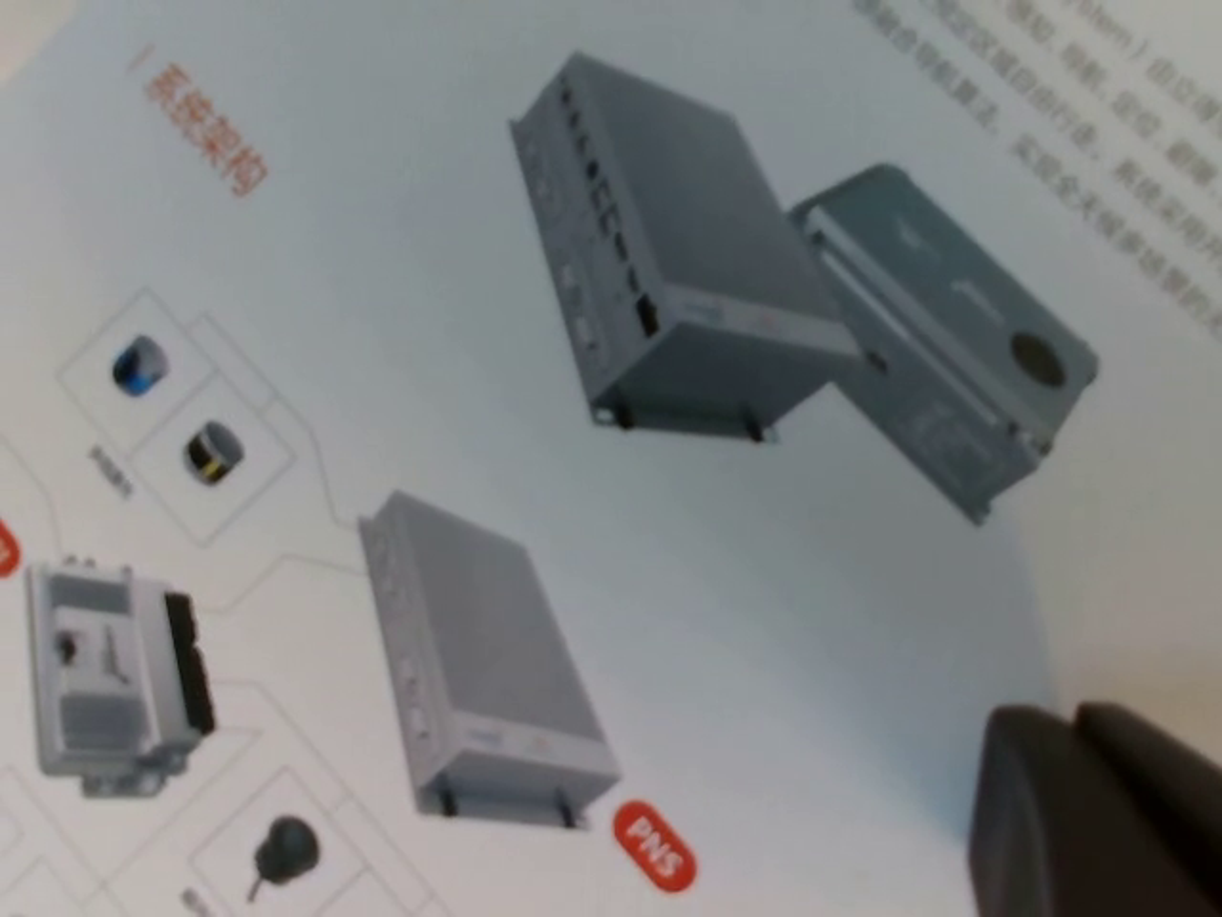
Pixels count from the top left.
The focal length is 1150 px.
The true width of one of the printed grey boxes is 30 millimeters.
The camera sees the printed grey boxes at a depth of 138 millimeters.
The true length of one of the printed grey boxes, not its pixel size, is 53 millimeters.
